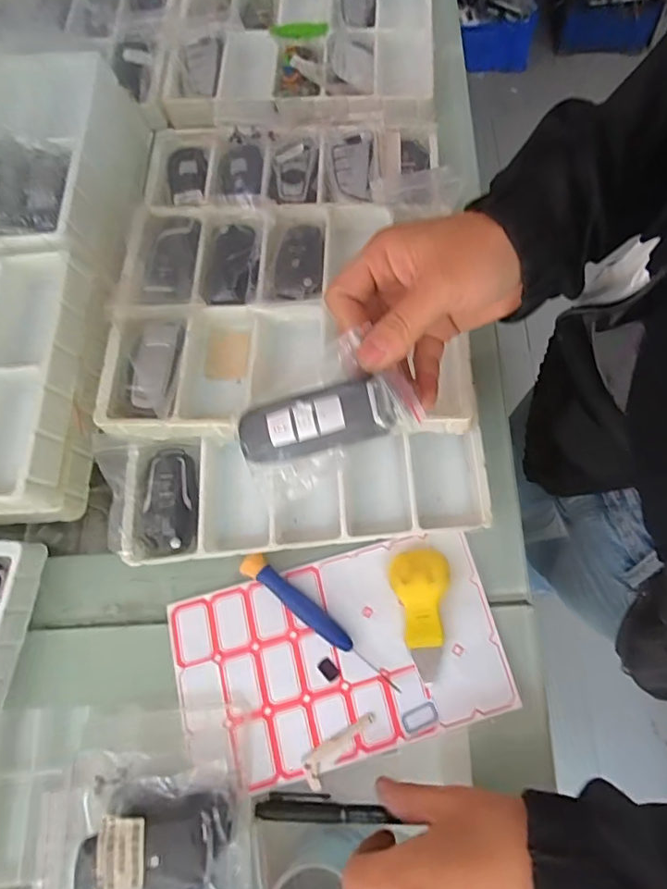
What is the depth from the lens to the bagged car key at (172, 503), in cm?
34.9
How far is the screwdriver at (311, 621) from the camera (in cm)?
33.3
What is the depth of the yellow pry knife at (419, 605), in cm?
33.3
